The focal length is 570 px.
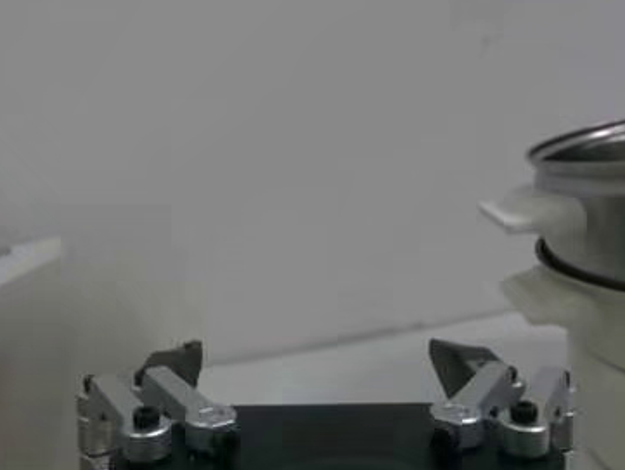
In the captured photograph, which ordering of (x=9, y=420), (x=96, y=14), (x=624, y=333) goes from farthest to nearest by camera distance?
(x=9, y=420), (x=96, y=14), (x=624, y=333)

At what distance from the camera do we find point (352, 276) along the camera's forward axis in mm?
715

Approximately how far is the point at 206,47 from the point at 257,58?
0.06 m

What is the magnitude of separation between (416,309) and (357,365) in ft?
0.39

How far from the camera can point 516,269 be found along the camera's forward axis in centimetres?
70.4

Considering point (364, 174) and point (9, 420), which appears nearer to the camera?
point (364, 174)

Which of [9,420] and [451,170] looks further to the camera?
[9,420]

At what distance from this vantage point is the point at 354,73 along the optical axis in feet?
2.19

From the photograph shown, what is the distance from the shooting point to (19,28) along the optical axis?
26.38 inches

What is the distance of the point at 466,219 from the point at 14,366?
625 mm

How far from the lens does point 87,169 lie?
2.297 ft

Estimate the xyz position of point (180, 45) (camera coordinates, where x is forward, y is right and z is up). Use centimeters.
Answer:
(66.7, -15.8, 22.6)

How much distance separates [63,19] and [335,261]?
17.43 inches

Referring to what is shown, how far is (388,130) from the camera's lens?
67.7 cm

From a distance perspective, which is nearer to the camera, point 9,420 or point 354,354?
point 354,354

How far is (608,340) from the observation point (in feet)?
1.15

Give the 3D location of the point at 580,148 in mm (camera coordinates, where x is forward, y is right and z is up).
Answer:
(461, 214, 69)

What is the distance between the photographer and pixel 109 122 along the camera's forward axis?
0.69m

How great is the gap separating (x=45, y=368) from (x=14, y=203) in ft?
0.74

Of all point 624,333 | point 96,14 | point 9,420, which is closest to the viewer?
point 624,333

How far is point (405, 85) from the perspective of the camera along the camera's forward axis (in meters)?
0.67

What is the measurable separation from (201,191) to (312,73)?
0.20 metres

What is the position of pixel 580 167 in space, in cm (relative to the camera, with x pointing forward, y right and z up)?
(32.9, 15.3, 3.9)
